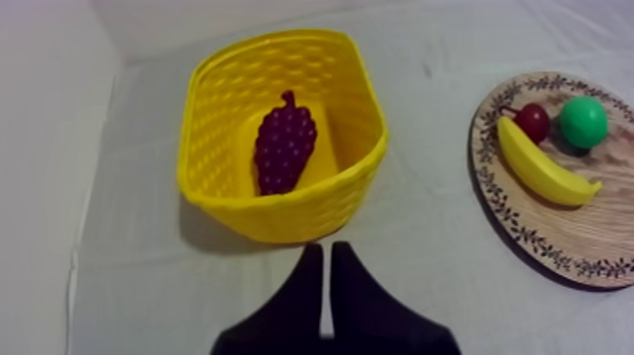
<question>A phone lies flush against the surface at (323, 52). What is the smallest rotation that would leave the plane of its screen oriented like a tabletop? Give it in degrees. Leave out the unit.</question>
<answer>80</answer>
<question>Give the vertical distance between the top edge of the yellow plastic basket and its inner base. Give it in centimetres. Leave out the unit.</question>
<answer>11.2</answer>
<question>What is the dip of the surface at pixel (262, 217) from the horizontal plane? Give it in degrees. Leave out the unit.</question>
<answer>85</answer>
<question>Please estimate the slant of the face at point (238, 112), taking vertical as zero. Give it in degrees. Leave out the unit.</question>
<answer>16</answer>
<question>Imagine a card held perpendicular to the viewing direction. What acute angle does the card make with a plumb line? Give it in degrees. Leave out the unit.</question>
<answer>56</answer>
